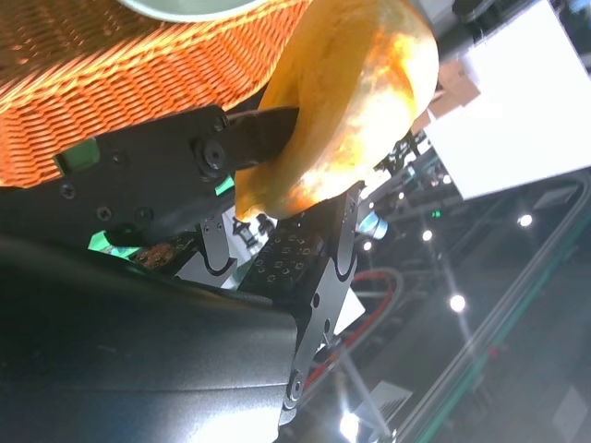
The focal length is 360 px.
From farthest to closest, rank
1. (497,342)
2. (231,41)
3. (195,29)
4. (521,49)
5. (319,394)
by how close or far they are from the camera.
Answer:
1. (319,394)
2. (497,342)
3. (521,49)
4. (231,41)
5. (195,29)

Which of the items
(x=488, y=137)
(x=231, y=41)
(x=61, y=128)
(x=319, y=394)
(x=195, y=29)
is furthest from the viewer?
(x=319, y=394)

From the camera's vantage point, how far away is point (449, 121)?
2467 mm

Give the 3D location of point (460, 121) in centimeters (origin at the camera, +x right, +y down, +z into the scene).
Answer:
(108.4, -67.3, 241.2)

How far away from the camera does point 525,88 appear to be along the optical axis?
203.9 centimetres

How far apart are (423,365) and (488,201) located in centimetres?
277.0

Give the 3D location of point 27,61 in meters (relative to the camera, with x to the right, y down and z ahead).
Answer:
(-0.147, -0.086, 0.191)

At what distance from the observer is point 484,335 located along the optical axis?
2.98m

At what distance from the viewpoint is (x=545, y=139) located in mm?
2142

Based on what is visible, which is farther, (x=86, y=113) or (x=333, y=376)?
(x=333, y=376)

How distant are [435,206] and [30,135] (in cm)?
553.8

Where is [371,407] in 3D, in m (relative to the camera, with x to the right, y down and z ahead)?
(0.193, 0.504, 0.958)

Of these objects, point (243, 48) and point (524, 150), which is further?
point (524, 150)

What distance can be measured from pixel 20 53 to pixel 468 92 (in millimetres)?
2381

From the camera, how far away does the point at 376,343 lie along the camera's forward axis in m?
3.93

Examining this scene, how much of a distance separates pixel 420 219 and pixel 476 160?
3008 millimetres

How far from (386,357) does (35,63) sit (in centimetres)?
387.5

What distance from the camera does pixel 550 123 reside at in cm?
206.8

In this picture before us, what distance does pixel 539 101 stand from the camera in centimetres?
203.7

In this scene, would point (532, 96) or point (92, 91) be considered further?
point (532, 96)

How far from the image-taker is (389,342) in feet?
12.52

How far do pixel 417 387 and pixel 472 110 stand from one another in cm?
226.3

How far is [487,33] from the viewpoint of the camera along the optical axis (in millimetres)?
278
